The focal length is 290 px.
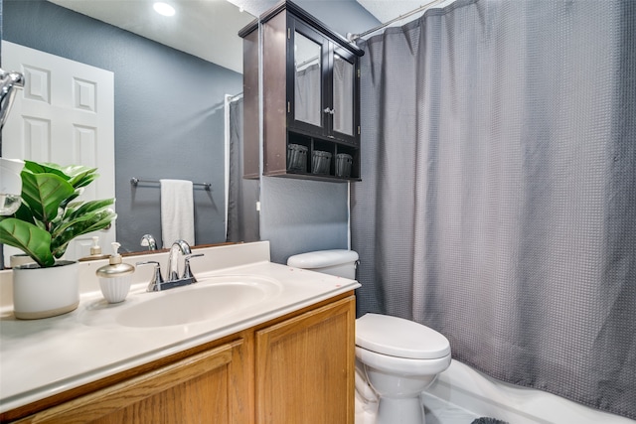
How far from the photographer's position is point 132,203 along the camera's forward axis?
0.99 m

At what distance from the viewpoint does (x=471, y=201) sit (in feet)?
4.50

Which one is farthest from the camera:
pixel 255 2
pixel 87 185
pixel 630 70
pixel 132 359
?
pixel 255 2

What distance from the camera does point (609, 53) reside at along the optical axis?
105cm

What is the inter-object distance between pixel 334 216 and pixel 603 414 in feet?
4.63

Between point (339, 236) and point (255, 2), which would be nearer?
point (255, 2)

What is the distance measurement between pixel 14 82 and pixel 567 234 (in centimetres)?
174

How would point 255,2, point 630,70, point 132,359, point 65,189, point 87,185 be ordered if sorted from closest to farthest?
point 132,359
point 65,189
point 87,185
point 630,70
point 255,2

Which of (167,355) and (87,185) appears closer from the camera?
(167,355)

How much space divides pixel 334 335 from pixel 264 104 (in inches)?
40.5

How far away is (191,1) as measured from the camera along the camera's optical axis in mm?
1122

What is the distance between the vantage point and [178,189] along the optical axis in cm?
109

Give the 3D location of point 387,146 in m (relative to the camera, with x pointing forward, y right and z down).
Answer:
(1.64, 0.39, -0.37)

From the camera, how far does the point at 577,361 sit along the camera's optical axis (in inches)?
43.7

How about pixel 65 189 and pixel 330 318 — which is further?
pixel 330 318

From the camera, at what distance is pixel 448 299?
1.43 metres

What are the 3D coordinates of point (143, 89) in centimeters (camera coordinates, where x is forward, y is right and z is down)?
(100, -61, -43)

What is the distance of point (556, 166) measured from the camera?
1.17 meters

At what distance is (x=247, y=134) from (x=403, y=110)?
87 centimetres

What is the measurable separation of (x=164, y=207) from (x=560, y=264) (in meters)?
1.56

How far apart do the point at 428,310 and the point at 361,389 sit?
56 centimetres

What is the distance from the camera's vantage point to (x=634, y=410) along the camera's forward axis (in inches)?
40.3

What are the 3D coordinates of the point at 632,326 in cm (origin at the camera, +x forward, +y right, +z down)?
(103, 113, 41)
